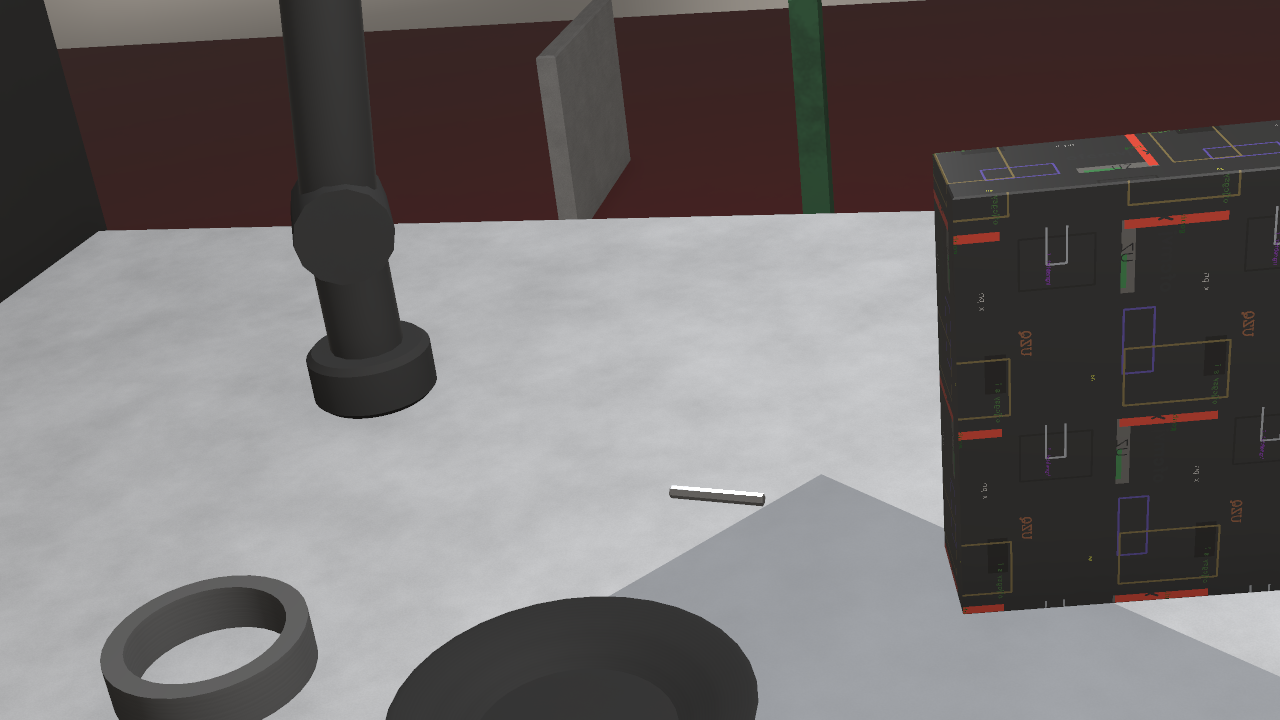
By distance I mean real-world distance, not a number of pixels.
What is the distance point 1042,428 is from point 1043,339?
0.140 feet

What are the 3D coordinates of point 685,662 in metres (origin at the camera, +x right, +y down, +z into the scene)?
(0.020, 0.134, 0.696)

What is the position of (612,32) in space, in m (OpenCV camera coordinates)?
(-0.064, -0.757, 3.637)

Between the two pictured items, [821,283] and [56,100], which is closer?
[821,283]

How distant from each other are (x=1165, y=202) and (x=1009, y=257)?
0.07 meters

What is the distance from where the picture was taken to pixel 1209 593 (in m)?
0.71

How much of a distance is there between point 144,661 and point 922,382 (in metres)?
0.46

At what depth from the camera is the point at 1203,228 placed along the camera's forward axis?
0.64 m

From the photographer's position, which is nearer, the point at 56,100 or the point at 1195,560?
the point at 1195,560

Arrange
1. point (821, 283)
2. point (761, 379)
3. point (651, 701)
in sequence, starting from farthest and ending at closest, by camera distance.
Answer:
point (821, 283)
point (761, 379)
point (651, 701)

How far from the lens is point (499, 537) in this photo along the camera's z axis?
833 millimetres

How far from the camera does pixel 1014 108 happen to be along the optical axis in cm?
383.7

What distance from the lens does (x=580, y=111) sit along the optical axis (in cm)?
338.0

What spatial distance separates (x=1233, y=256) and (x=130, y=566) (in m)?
0.58

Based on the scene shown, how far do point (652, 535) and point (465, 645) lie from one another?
0.14 metres

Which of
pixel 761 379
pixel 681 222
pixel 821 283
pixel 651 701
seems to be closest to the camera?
pixel 651 701

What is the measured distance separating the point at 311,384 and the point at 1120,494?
20.29 inches

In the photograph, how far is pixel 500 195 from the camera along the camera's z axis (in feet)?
12.08

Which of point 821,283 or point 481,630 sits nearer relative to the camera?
point 481,630

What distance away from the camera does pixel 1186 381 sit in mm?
667

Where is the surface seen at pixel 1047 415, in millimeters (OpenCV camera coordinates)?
(175, 24, 676)

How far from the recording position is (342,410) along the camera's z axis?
972mm

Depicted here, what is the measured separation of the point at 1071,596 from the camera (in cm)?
71.6
